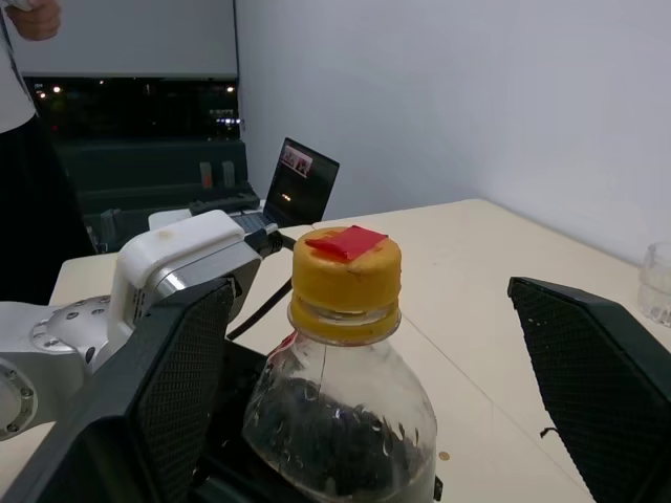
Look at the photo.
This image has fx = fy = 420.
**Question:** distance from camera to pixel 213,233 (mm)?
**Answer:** around 153 millimetres

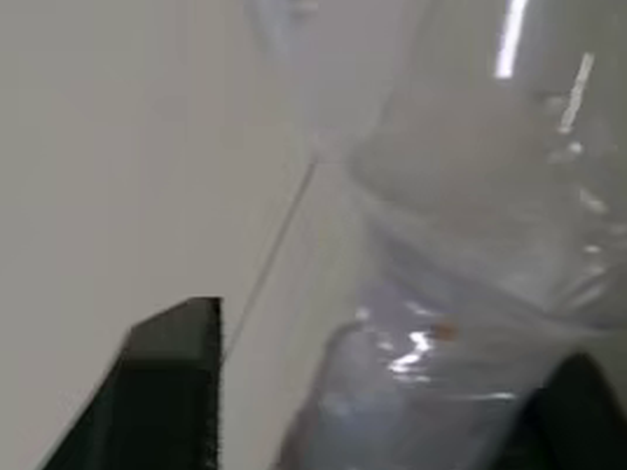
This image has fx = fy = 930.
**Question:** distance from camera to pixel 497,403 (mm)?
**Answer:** around 74 millimetres

